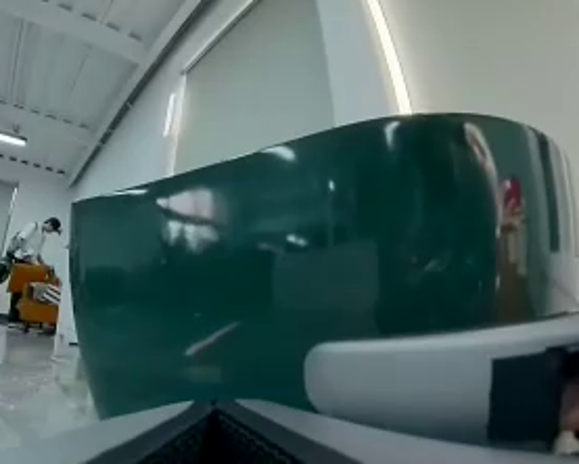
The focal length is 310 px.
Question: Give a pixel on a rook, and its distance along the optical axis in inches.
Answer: I can't tell, because I don't see any rook.

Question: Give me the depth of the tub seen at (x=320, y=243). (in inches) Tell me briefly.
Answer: The tub seen at (x=320, y=243) sits 13.5in from the camera.

